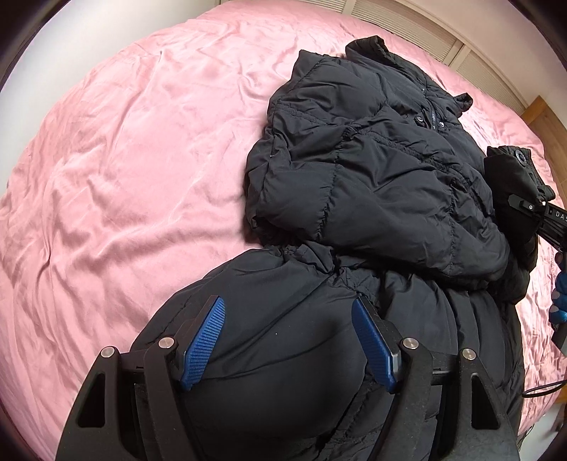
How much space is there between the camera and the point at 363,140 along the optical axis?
183 millimetres

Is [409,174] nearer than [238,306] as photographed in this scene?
No

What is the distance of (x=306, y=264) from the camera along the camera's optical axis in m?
0.176

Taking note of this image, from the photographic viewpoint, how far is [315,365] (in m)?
0.127

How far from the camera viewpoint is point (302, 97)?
19.8cm

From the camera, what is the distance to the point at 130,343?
0.445 ft

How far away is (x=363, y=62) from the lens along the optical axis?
298 millimetres

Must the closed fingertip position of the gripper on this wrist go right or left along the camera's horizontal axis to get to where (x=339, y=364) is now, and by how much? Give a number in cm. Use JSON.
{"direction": "right", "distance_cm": 3.5}

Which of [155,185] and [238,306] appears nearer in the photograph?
[238,306]

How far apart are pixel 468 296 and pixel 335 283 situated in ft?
0.526

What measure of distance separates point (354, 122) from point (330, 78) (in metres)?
0.073

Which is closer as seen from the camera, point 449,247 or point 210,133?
point 449,247

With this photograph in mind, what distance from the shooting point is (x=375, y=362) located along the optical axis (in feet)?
0.242

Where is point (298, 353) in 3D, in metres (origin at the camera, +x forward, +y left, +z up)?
(0.129, -0.008, -0.073)

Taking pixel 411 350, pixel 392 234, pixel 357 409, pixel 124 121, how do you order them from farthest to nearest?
pixel 124 121 → pixel 392 234 → pixel 357 409 → pixel 411 350

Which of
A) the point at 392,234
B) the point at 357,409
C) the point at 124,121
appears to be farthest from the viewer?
the point at 124,121

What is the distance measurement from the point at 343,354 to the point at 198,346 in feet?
0.318

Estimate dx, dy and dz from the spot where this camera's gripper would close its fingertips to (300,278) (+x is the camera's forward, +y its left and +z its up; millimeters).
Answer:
(26, -10, 8)

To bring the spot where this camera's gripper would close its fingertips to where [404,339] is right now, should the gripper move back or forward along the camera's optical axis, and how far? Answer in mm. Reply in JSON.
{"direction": "back", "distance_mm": 60}

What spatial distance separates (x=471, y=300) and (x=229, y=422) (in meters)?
0.248

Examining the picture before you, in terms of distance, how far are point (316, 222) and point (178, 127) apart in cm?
20.2

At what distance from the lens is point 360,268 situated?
0.185 m

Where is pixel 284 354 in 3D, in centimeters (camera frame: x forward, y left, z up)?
(12.8, 0.2, -7.3)

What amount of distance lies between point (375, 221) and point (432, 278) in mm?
88

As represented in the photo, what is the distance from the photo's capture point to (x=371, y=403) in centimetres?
11.3

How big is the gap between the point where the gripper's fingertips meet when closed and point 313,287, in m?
0.033

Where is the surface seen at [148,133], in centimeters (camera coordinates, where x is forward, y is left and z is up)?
(20.1, 16.8, 13.0)
